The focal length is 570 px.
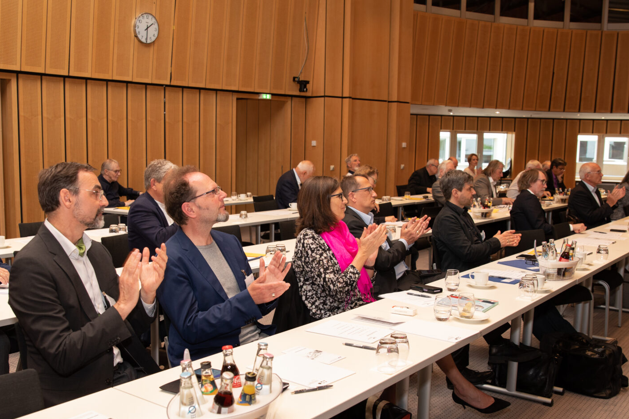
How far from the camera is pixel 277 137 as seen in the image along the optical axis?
39.0 feet

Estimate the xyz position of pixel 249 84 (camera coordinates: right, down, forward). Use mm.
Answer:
(-1227, -2349, 10647)

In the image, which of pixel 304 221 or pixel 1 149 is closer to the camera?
pixel 304 221

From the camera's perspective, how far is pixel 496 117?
55.2 feet

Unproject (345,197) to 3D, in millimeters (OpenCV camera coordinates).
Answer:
(244, -93, 4443)

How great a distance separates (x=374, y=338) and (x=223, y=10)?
859 centimetres

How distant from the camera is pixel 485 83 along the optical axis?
1506 cm

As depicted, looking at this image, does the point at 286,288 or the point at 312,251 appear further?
the point at 312,251

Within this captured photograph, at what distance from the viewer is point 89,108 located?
8633mm

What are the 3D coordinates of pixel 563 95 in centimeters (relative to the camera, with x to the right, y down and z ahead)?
(697, -320, 1601)

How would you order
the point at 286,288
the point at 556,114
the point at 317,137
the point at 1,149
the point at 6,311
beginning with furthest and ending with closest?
the point at 556,114 → the point at 317,137 → the point at 1,149 → the point at 6,311 → the point at 286,288

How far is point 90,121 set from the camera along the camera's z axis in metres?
8.65

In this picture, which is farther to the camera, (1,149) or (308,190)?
(1,149)

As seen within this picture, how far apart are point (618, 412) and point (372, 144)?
366 inches

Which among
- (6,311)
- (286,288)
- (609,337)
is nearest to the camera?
(286,288)

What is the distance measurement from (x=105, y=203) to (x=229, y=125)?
809cm

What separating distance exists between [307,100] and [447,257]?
7514mm

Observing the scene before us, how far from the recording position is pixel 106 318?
7.69 ft

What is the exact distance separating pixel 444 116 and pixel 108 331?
1471 centimetres

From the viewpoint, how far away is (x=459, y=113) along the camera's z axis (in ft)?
52.5

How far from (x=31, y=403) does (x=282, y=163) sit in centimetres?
1004

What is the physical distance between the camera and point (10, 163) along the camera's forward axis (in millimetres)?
7894

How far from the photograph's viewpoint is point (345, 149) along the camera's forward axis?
1201 centimetres
